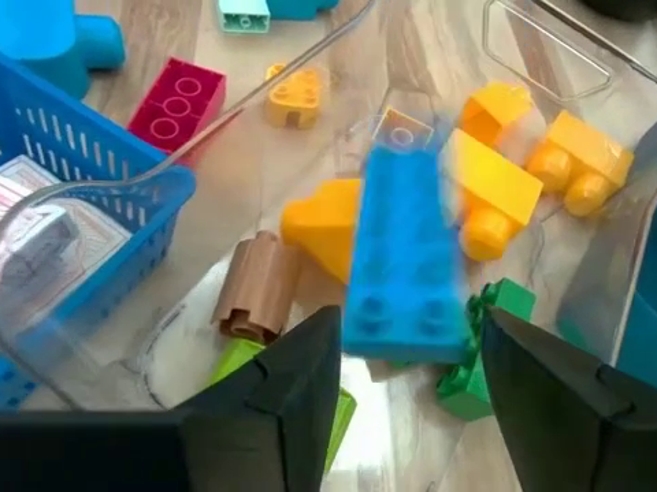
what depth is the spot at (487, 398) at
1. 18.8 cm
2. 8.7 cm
1.
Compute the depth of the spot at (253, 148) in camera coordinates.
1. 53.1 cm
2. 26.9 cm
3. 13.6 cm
2.
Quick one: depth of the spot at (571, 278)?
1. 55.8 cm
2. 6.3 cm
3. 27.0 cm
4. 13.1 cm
3.
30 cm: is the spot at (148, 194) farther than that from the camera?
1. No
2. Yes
1.
